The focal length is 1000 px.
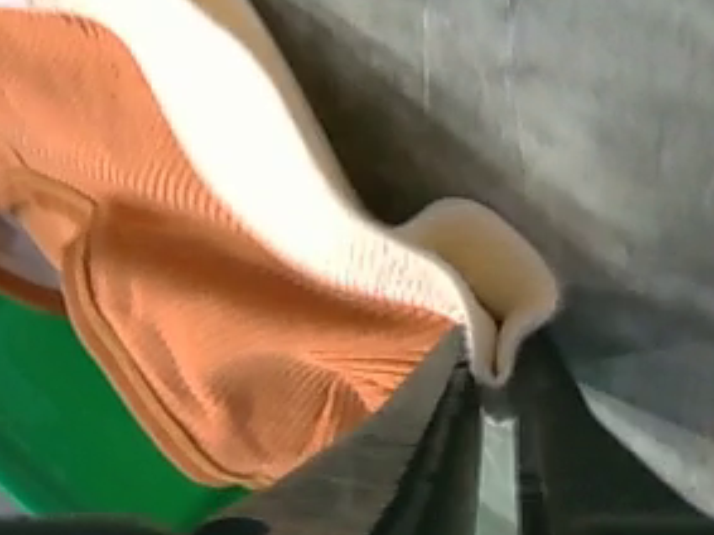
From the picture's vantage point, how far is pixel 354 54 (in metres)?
0.128

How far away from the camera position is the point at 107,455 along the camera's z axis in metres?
0.290

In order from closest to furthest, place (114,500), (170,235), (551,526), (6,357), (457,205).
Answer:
(551,526) < (457,205) < (170,235) < (114,500) < (6,357)

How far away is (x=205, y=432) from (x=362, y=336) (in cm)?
7.0

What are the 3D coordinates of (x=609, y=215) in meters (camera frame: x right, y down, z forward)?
(0.029, -0.006, 0.112)

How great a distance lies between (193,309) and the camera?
19.2cm

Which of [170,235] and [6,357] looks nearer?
[170,235]

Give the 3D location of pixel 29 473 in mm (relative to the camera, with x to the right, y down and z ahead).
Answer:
(-87, 55, 289)

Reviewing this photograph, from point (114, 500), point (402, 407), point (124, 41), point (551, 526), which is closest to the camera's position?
point (551, 526)

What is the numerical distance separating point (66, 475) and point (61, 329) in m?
0.052

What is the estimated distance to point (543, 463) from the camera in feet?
0.299

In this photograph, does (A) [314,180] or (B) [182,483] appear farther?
(B) [182,483]

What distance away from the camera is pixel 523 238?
0.425 feet

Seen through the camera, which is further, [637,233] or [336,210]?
[336,210]

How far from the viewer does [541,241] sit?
127 mm

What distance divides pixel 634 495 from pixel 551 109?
0.145 ft

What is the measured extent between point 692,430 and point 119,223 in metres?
0.114

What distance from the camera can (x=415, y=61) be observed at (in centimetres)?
11.9

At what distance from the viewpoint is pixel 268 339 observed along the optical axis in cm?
18.1

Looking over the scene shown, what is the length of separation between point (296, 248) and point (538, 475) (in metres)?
0.078

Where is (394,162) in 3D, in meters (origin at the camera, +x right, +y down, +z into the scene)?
(0.006, -0.015, 0.140)

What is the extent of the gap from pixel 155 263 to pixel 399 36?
92 millimetres

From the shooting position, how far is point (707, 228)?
0.101 metres
